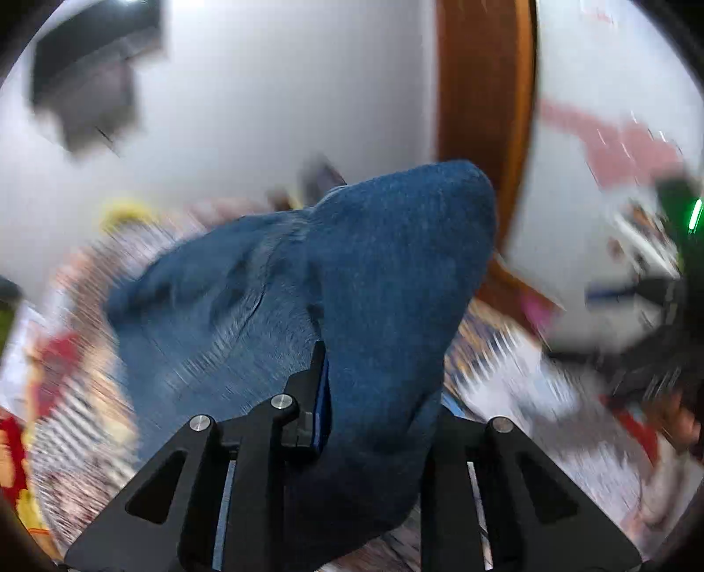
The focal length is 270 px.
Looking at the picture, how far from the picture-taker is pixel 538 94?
615 millimetres

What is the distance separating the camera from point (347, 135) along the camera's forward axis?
1.515 meters

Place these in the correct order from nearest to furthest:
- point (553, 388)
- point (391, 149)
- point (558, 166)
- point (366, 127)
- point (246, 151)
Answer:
point (553, 388) < point (558, 166) < point (246, 151) < point (366, 127) < point (391, 149)

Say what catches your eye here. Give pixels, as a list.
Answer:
- blue denim garment [387,264]

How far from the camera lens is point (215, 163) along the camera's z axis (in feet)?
3.762

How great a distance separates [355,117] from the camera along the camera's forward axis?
1.469m

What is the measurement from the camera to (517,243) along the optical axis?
3.397ft

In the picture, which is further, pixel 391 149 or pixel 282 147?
pixel 391 149

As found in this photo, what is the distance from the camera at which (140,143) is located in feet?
2.735

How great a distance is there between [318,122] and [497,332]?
1.512 metres

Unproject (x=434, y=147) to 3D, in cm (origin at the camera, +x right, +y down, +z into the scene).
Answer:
(65.0, -107.3, 186.9)

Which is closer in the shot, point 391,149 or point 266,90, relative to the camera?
point 266,90

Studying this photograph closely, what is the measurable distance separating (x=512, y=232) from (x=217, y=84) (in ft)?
5.068

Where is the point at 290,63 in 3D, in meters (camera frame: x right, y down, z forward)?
(-0.328, -1.159, 1.039)

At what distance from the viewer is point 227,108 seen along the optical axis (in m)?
1.015

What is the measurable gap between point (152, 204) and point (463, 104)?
6.532 feet

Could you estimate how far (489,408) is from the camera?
8.36 inches

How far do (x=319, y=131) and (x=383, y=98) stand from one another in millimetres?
535
